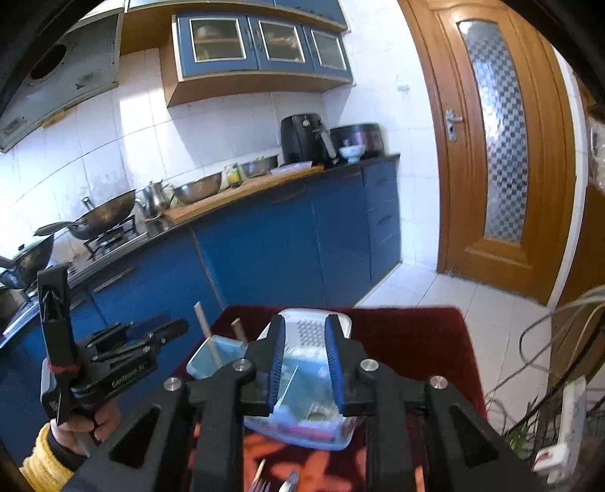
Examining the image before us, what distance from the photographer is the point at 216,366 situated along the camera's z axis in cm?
28.0

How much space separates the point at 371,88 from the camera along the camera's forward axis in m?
1.14

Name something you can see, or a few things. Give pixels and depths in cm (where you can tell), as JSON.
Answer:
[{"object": "power strip", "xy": [563, 427]}, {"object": "fork", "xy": [260, 483]}, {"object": "holder", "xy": [302, 394], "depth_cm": 24.9}]

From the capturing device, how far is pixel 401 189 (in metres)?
1.39

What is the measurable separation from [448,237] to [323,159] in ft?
2.99

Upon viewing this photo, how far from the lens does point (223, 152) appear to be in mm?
1102

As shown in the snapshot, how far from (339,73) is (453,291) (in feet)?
5.07

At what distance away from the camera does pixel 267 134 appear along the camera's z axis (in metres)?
1.24

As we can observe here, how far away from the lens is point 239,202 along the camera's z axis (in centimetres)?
71.6

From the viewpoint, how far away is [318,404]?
0.28 metres

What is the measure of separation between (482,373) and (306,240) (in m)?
1.00

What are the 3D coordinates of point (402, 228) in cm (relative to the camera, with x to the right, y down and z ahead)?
(69.6, -24.2, 152.0)

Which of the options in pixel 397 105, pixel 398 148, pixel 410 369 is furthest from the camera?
pixel 398 148

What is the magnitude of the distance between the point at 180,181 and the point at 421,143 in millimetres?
1355

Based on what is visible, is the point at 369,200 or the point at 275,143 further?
the point at 275,143

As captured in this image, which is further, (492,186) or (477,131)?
(492,186)

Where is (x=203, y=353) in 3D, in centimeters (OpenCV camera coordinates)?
(-13.2, 11.9, 27.1)

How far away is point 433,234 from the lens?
1357 millimetres
